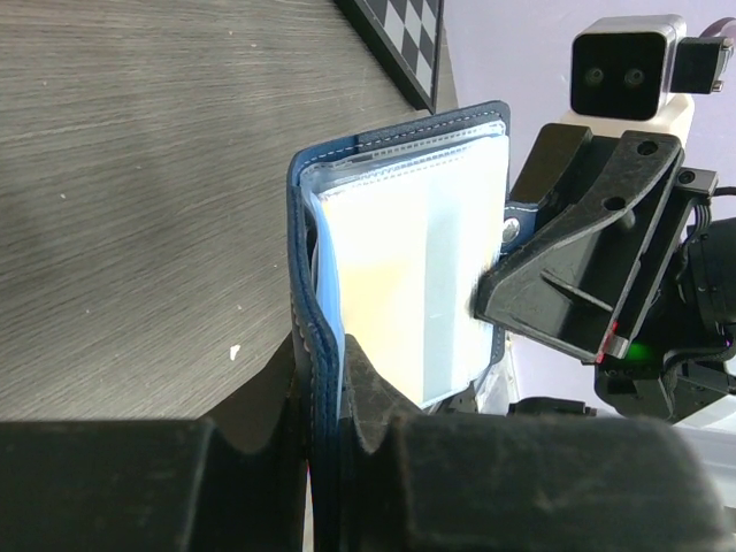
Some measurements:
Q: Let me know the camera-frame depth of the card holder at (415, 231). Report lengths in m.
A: 0.149 metres
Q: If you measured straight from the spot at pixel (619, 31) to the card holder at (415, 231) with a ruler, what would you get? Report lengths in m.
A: 0.165 metres
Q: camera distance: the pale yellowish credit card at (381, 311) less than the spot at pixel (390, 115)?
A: yes
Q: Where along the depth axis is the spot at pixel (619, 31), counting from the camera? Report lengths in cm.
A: 23.5 centimetres
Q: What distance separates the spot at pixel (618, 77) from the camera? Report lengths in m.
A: 0.245 metres
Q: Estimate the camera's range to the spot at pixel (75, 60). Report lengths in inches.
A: 8.6 inches
